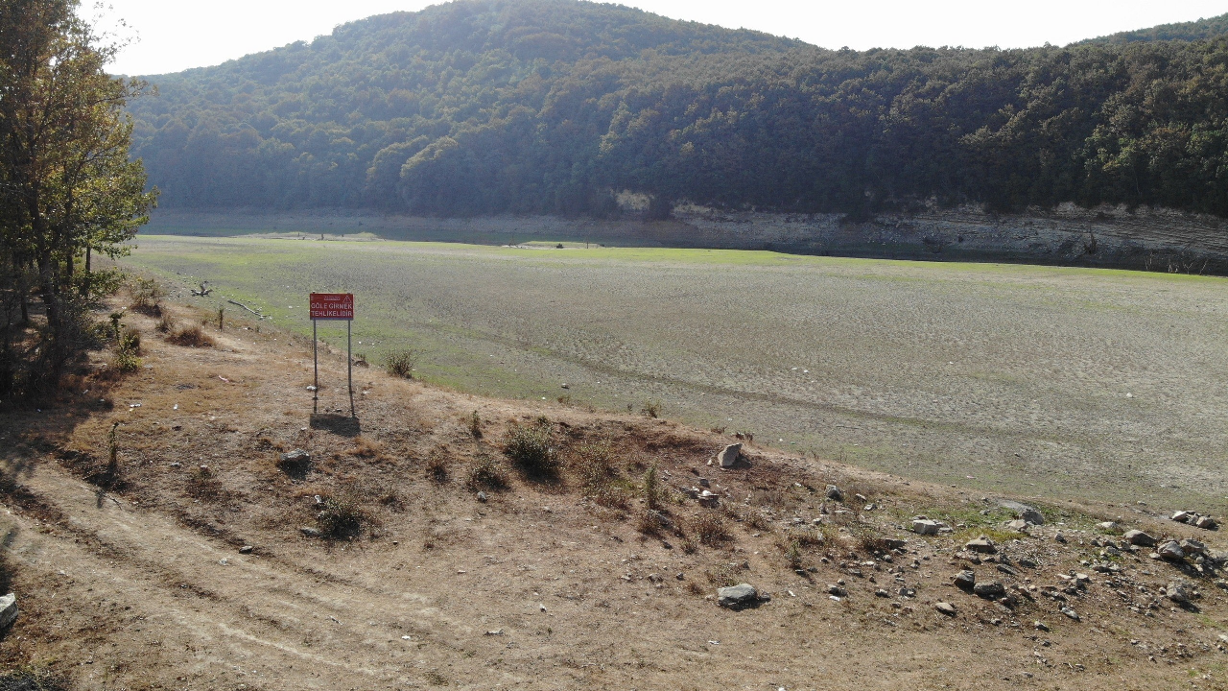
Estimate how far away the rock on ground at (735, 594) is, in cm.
655.5
